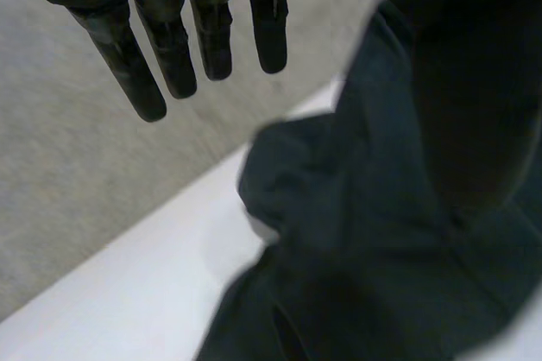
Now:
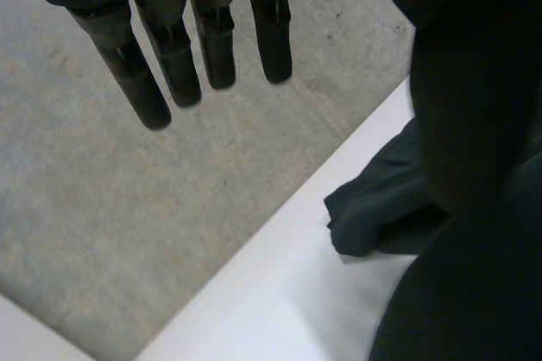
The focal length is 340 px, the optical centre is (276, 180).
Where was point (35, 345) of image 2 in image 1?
out of view
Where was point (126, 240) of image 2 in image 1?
[2, 220]
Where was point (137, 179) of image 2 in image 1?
[24, 166]
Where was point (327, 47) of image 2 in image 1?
[218, 87]
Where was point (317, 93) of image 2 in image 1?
[203, 122]
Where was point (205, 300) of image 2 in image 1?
[74, 281]
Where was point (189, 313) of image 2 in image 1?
[56, 290]
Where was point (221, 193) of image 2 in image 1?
[105, 190]
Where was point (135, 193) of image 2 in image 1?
[20, 178]
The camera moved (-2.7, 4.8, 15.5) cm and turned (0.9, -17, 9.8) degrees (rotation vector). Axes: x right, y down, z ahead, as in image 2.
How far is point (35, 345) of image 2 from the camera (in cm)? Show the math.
In image 1: out of view, so can't triangulate
Estimated depth: about 48.3 cm
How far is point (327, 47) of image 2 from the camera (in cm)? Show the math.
In image 1: (218, 87)
Lens distortion: small
Without the rotation = (218, 87) rotated by (-0.9, 17, -9.8) degrees = (305, 96)
Parallax in y = 96 - 47 = 49 px
Pixels from centre = 96 - 180 = -84 px
Depth = (focal length * move down - pixels from centre * move ahead) / parallax = (340 * 4.8 - (-84) * 15.5) / 49 = (1632 - (-1302)) / 49 = 2934 / 49 = 59.9 cm
